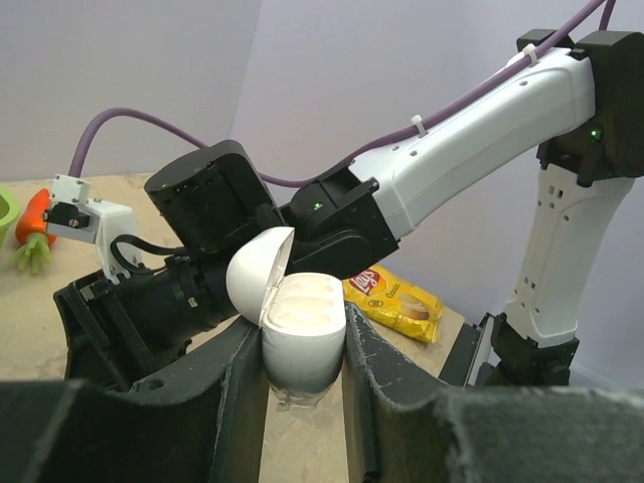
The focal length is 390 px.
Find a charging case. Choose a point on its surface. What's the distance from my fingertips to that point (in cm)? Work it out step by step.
Where the fingertips would meet: pixel (306, 309), depth ≈ 14.8 cm
Charging case: pixel (296, 307), depth ≈ 11.6 cm
Ahead = object depth − fingertip depth = 11.6 − 14.8 = -3.2 cm
Right of the fingertips ≈ -0.1 cm
Down from the fingertips ≈ -0.6 cm
Total distance = √(ahead² + right² + down²) = √((-3.2)² + (-0.1)² + (-0.6)²) = 3.3 cm
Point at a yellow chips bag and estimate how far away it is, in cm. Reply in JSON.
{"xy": [387, 299], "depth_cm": 66.3}
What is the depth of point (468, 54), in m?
0.703
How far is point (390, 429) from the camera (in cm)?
4.6
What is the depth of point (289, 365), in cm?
10.4
